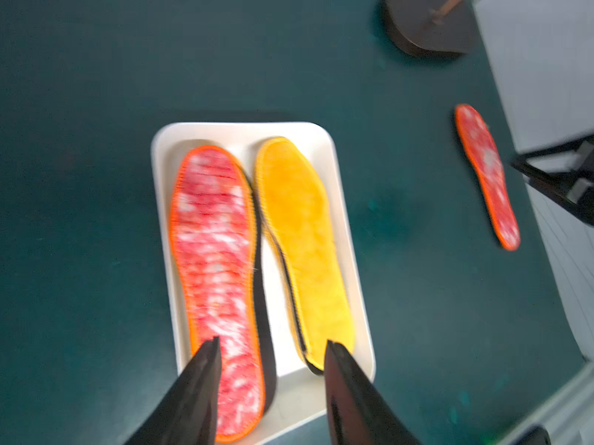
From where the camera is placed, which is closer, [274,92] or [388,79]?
[274,92]

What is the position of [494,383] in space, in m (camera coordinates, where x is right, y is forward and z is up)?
(0.282, 0.391, -0.217)

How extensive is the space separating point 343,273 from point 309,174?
0.107 meters

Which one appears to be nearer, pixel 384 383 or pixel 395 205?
pixel 384 383

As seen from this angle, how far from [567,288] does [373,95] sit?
0.486 m

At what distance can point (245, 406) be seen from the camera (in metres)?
0.211

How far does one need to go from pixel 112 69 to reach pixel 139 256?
0.177m

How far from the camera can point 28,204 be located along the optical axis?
0.624ft

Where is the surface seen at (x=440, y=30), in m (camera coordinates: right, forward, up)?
(0.234, 0.424, 0.296)

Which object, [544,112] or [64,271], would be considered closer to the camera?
[64,271]

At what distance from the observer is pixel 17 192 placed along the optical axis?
7.40 inches

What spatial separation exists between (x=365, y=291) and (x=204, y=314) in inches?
7.84

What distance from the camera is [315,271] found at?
0.262 meters

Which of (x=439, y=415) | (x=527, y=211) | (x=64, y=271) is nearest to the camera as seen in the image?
(x=64, y=271)

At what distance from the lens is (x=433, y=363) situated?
1.144ft

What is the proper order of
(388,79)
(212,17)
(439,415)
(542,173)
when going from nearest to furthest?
(212,17)
(542,173)
(439,415)
(388,79)

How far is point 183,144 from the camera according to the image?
0.223 meters

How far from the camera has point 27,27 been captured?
203mm

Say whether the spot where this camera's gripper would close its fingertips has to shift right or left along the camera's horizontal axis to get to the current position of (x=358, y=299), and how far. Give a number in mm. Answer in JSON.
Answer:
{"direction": "right", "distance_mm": 73}

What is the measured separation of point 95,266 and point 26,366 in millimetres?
82

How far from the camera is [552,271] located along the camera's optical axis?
493 mm

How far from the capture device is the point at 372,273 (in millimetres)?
329

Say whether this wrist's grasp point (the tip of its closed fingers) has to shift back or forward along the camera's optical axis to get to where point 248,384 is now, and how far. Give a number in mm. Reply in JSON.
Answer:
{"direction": "forward", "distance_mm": 118}

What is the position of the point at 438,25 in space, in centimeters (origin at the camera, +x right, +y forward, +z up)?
(23.0, 42.3, 30.4)

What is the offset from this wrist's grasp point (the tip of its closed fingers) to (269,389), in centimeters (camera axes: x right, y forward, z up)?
(-1.8, 13.9, -9.8)

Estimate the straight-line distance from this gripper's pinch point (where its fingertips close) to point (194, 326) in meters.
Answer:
0.132

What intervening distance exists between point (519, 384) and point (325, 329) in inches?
14.37
